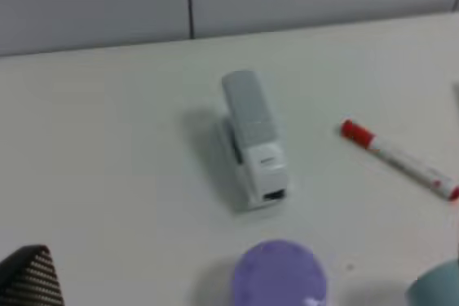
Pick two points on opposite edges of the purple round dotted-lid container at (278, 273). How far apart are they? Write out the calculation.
Physical size: about 6.7 cm
Edge pixels: (234, 272), (324, 272)
Size in the image = 324 - 234 = 90 px
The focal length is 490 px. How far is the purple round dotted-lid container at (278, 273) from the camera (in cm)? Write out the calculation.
Depth = focal length * physical size / size in the image = 490 * 6.7 / 90 = 36.5 cm
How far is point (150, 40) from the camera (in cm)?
64.6
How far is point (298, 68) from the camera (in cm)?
62.7
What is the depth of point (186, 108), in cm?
56.8
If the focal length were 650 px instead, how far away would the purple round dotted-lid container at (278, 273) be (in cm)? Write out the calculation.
Depth = focal length * physical size / size in the image = 650 * 6.7 / 90 = 48.4 cm
